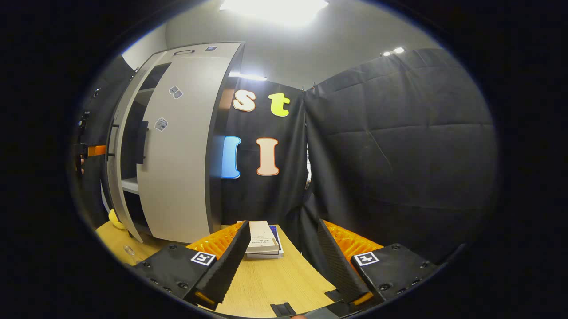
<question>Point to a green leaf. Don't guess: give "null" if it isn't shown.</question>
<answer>null</answer>
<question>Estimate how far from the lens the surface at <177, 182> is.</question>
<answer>~37.0 cm</answer>
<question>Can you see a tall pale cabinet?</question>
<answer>yes</answer>
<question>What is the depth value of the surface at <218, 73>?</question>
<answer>~38.5 cm</answer>
